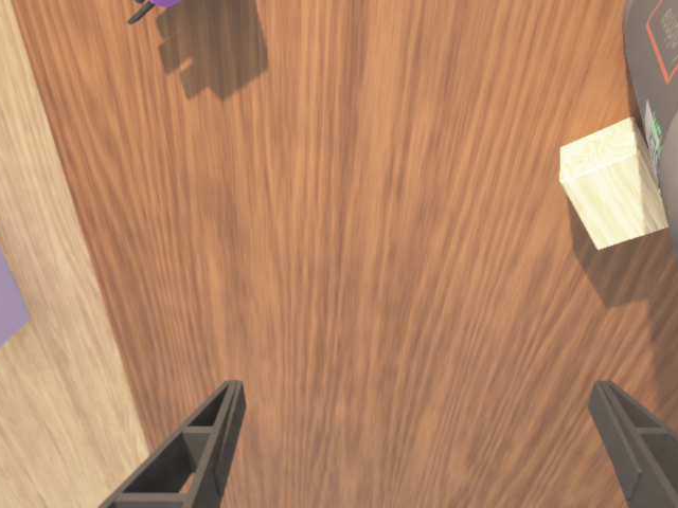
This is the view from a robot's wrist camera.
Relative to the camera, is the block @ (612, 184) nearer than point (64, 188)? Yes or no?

Yes.

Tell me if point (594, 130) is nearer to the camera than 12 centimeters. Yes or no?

No.

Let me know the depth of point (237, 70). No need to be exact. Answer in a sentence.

Point (237, 70) has a depth from the camera of 24 centimeters.

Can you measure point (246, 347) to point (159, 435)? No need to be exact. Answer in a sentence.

Measured point to point, point (246, 347) and point (159, 435) are 17 centimeters apart.

